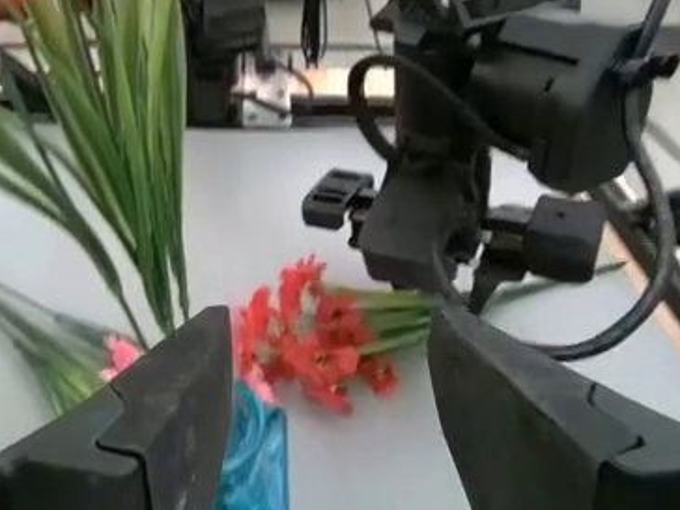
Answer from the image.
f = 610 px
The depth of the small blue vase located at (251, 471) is 231 millimetres.
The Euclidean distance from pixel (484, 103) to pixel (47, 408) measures 307 millimetres.
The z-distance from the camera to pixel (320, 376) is 383 millimetres.
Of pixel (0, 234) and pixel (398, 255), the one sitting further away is pixel (0, 234).
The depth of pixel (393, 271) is 338 millimetres.
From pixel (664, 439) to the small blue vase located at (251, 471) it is 189 millimetres.
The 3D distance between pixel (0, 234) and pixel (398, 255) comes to 343 millimetres.
